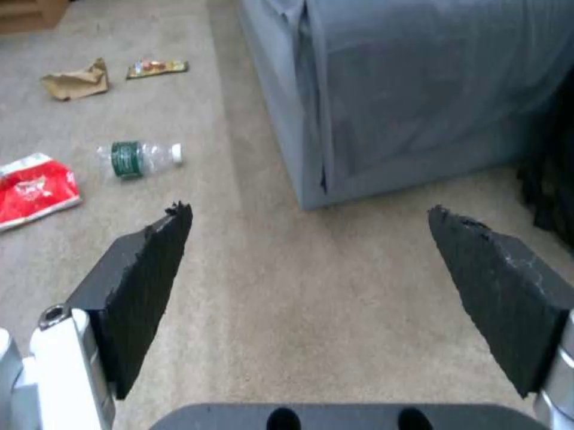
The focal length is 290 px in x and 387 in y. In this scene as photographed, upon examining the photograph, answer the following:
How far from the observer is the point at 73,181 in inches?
25.21

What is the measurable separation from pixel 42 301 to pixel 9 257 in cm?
13.7

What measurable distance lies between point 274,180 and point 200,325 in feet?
0.99

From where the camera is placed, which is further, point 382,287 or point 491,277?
point 382,287

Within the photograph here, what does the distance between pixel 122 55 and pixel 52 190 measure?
0.66m

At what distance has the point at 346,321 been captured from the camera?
1.550 feet

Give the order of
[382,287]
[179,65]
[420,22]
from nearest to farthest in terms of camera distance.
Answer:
[420,22]
[382,287]
[179,65]

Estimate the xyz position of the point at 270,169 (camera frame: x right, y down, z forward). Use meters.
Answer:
(-0.041, -0.084, 0.697)

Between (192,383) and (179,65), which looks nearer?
(192,383)

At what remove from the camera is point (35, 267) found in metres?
0.55

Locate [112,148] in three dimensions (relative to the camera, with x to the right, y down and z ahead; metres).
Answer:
(-0.396, -0.115, 0.654)

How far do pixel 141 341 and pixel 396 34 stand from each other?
16.54 inches

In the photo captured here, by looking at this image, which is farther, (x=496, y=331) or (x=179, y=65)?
(x=179, y=65)

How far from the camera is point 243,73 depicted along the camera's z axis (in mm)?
991

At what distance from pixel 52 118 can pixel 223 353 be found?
2.676 feet

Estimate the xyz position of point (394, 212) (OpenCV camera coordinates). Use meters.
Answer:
(0.221, -0.006, 0.604)

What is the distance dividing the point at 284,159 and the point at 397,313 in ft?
1.16

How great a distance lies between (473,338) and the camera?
44.9cm

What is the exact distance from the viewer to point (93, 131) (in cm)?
81.4

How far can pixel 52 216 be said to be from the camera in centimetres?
62.5

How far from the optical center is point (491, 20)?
0.43 m

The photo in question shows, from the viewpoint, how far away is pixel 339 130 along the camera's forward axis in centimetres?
42.6

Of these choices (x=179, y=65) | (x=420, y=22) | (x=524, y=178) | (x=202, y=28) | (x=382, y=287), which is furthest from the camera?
(x=202, y=28)
